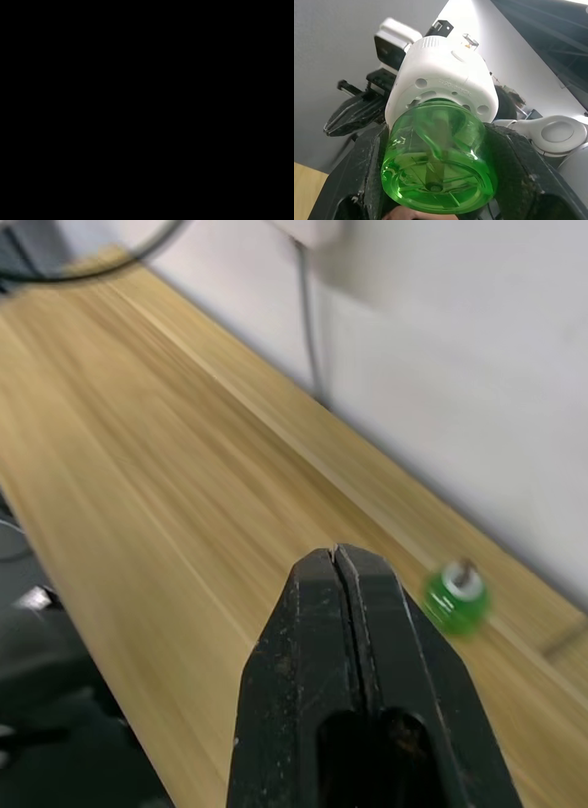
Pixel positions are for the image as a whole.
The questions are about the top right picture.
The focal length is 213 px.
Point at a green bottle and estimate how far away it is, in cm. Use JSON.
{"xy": [433, 163], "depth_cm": 7.4}
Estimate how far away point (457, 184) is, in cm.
7.8
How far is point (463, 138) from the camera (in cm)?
7.8
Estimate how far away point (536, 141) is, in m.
0.27
